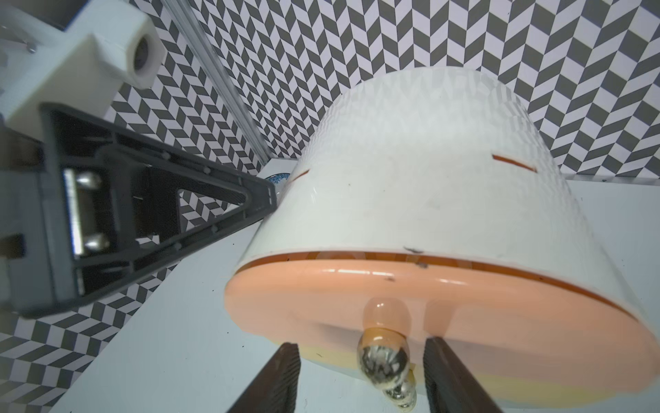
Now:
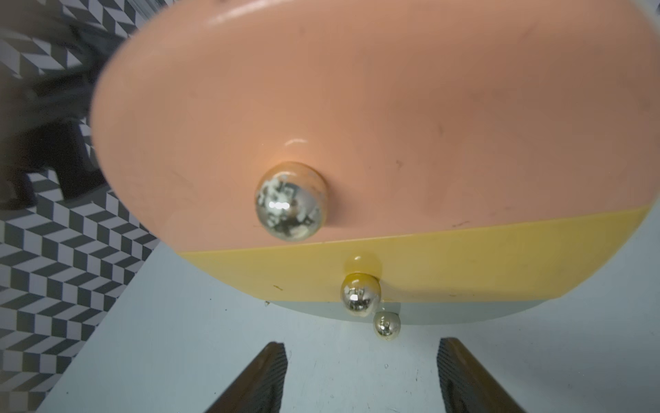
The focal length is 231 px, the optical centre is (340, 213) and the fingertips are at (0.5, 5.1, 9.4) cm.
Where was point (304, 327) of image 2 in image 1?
[320, 376]
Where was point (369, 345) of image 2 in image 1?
[381, 406]
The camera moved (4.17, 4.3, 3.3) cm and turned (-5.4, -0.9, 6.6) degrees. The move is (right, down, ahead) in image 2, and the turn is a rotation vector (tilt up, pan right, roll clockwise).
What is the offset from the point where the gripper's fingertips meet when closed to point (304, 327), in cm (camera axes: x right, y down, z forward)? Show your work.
Same point in image 1: (320, 376)
Lens distortion: small
With the camera's turn undone = (320, 376) rotated by (5.4, 0.9, -6.6) degrees = (341, 346)
Shift in x = 341 - 304 = 37 px
Pixels from centre = 341 - 340 = 1 px
Depth = (focal length × move right - pixels from centre × move ahead) / shift = (231 × 4.17 - 1 × 3.3) / 37 = (963.27 - 3.3) / 37 = 959.97 / 37 = 25.9 cm
Right of the camera ≈ -4.1 cm
Down from the camera ≈ 11.9 cm
Offset = (right, down, depth) - fingertips = (-4.1, 11.9, 25.9) - (0.5, 5.1, 9.4) = (-4.6, 6.8, 16.5) cm
If I closed now, would that point be between the fingertips? no
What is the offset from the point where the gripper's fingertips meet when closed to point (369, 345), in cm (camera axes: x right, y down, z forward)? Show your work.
Same point in image 1: (381, 406)
Lens distortion: small
With the camera's turn undone = (381, 406) rotated by (5.4, 0.9, -6.6) degrees = (401, 367)
Shift in x = 401 - 369 = 32 px
Pixels from centre = 401 - 340 = 61 px
Depth = (focal length × move right - pixels from centre × move ahead) / shift = (231 × 4.17 - 61 × 3.3) / 32 = (963.27 - 201.3) / 32 = 761.97 / 32 = 23.8 cm
Right of the camera ≈ 2.9 cm
Down from the camera ≈ 12.6 cm
Offset = (right, down, depth) - fingertips = (2.9, 12.6, 23.8) - (0.5, 5.1, 9.4) = (2.4, 7.5, 14.4) cm
If I closed now, would that point be between the fingertips? no
